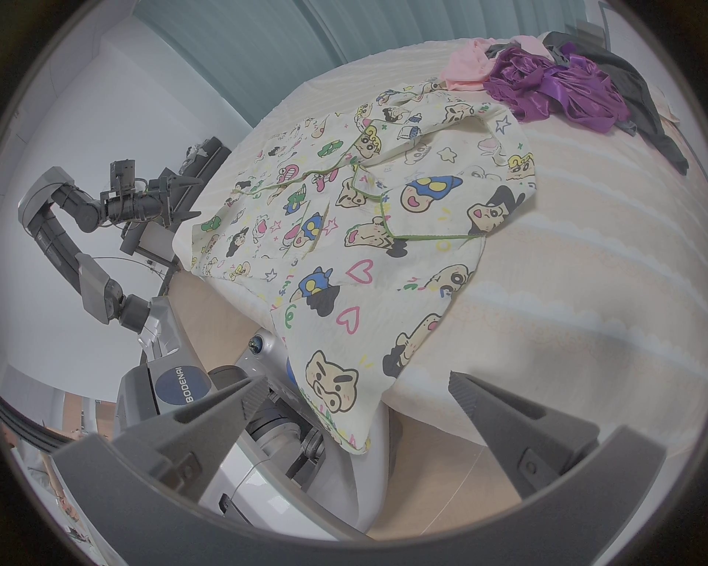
* **the spot at column 222, row 185 vs the spot at column 444, row 426 nearer:** the spot at column 444, row 426
* **range the spot at column 444, row 426 to the spot at column 222, row 185:** 0.85 metres
* **range to the spot at column 311, row 439:** 0.33 metres
* **the spot at column 316, row 157 observed depth:** 0.30 metres
* **the spot at column 503, row 209 → the spot at column 316, row 157 length:** 0.30 metres
